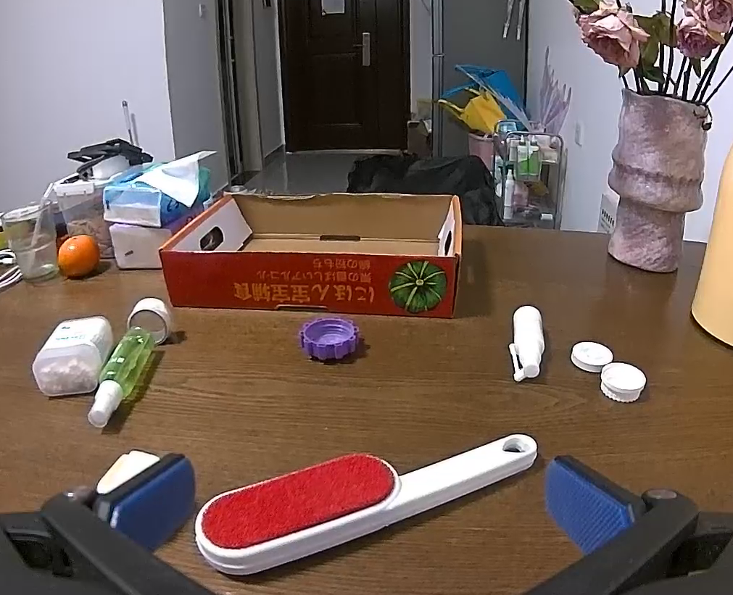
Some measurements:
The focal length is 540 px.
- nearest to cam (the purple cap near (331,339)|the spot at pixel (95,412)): the spot at pixel (95,412)
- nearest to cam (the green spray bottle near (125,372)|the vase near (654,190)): the green spray bottle
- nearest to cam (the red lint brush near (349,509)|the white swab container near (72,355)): the red lint brush
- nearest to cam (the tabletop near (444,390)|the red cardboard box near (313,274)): the tabletop
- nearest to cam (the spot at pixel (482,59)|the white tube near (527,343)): the white tube near (527,343)
